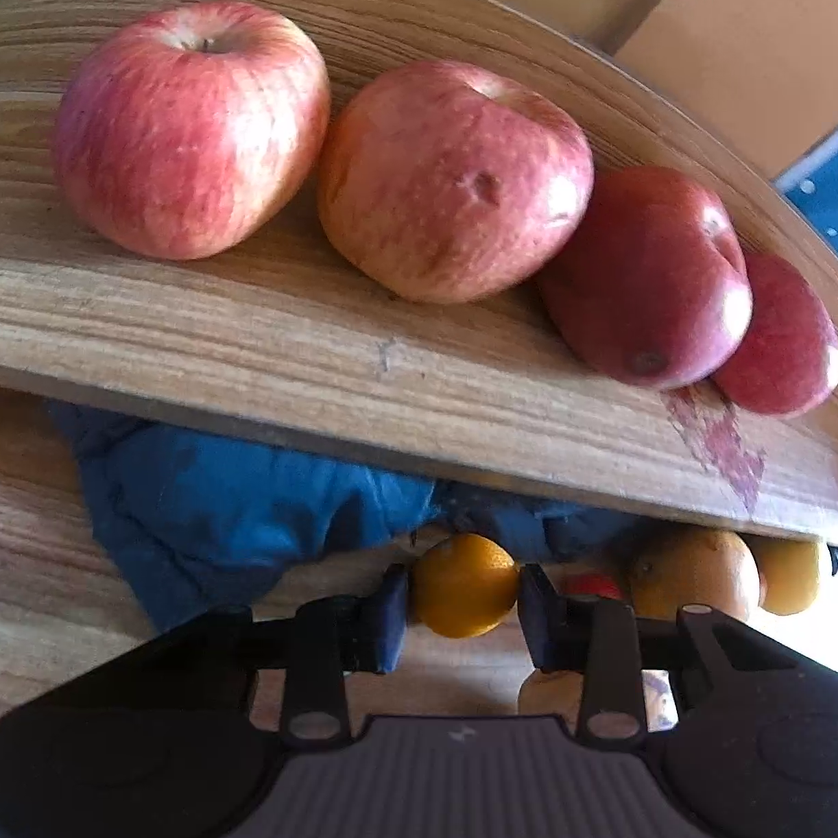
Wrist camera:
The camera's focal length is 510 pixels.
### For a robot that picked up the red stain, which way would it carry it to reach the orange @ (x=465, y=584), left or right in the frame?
left

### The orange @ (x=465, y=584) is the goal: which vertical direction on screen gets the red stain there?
down

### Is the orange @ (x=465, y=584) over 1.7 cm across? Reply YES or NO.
YES

